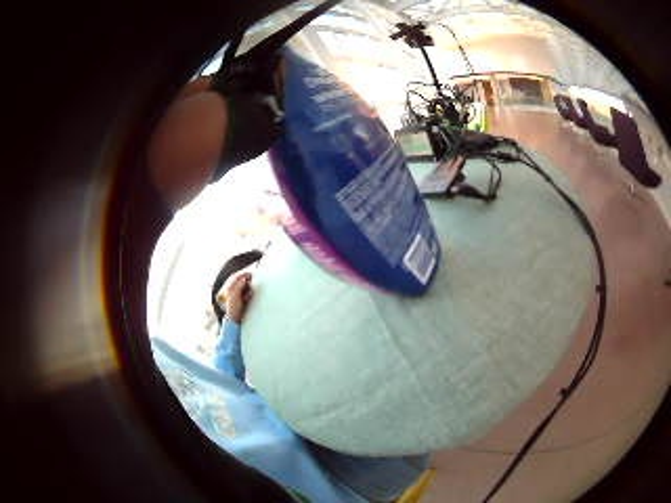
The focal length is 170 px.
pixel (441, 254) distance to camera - 20 cm.
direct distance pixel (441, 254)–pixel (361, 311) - 12 cm.
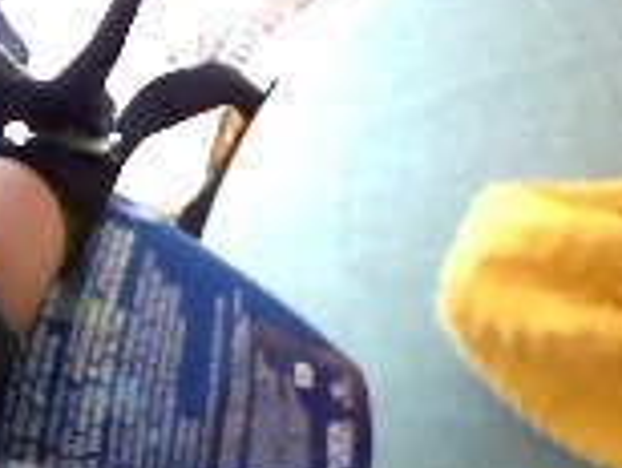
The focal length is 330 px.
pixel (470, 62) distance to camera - 21 cm.
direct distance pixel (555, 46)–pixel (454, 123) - 10 cm.
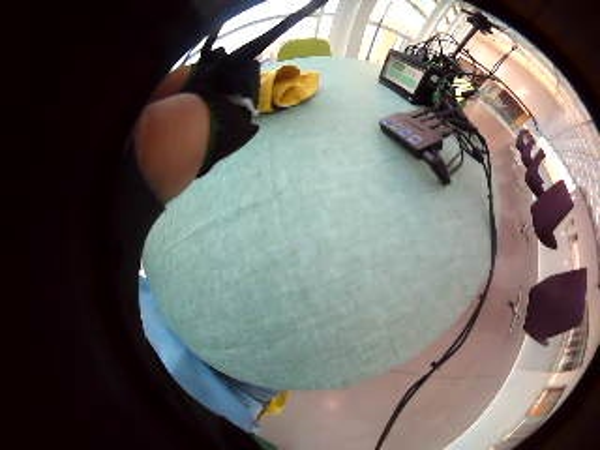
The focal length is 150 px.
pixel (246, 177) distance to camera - 15 cm.
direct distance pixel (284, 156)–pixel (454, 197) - 22 cm.
